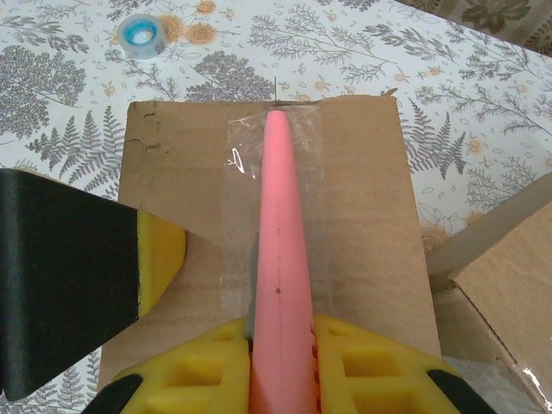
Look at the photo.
Give the depth of the express box @ (354,198) relative to the camera. About 0.154 m.
If I'm looking through this camera, how far away is the surface at (43,399)? About 0.272 m.
Could you estimate how far the pink box cutter @ (278,224) is from the camera? About 0.088 m.
Compute the norm of the vector from the surface at (513,63) to the pink box cutter @ (278,224). About 0.429 m.
Which is farther from the spot the photo was taken from, the surface at (264,102) or the surface at (513,63)? The surface at (513,63).
Need depth of the surface at (248,48) from the camera. About 0.374 m.
Is the surface at (278,201) nearer the camera than the surface at (166,22) is? Yes.
